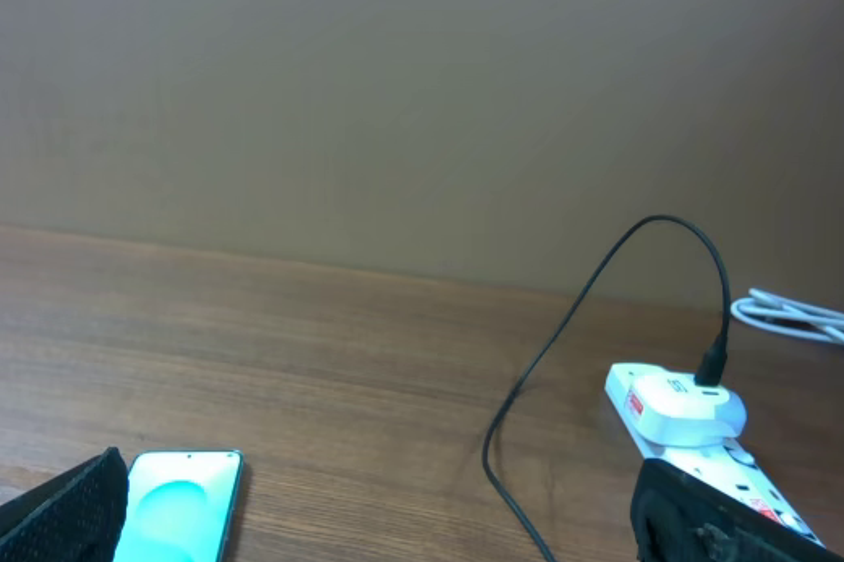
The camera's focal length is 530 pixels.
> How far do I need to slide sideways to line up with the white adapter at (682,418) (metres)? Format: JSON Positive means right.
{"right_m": 0.193}
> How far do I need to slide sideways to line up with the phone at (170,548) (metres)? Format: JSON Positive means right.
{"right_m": -0.111}
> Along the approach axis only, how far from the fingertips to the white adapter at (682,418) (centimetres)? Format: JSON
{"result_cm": 20.1}
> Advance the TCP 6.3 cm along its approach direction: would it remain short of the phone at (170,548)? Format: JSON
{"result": true}
